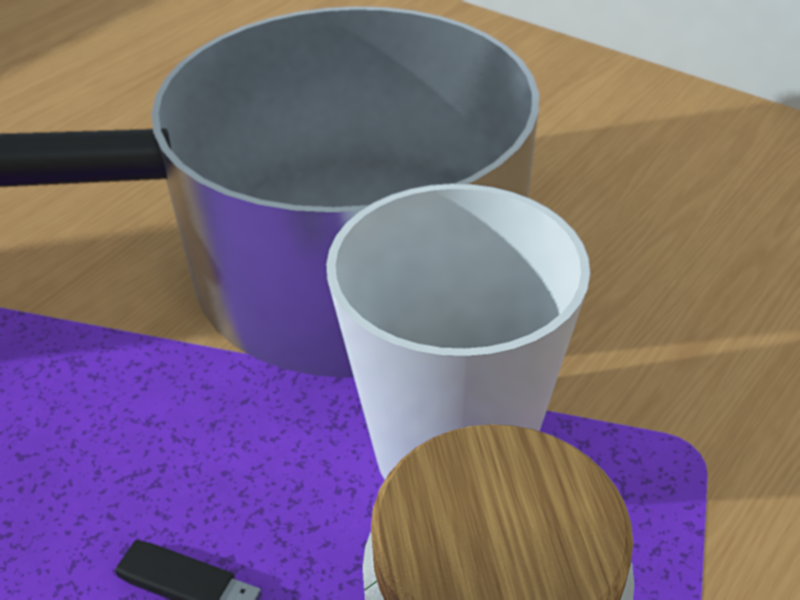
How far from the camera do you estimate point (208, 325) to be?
461 mm

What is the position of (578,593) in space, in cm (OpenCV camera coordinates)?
(4.0, 6.6, 21.8)

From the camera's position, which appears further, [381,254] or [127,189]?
[127,189]

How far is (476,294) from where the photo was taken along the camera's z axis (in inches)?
15.32

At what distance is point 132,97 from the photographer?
2.019ft

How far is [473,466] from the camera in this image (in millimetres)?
245

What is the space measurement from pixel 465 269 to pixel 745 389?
14.1 centimetres

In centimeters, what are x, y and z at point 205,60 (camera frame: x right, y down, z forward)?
(-9.3, -11.5, 46.7)

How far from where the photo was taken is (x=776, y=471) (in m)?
0.392

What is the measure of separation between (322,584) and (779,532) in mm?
175

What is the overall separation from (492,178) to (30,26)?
448 millimetres

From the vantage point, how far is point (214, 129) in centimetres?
48.9

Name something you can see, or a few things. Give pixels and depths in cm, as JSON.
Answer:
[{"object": "pot", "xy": [303, 145], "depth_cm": 53.6}]

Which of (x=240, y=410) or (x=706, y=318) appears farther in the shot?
(x=706, y=318)

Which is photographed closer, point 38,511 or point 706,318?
point 38,511

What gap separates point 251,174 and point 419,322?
17.5 cm

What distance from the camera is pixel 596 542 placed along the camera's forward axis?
0.748 feet

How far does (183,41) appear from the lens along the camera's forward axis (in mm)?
669
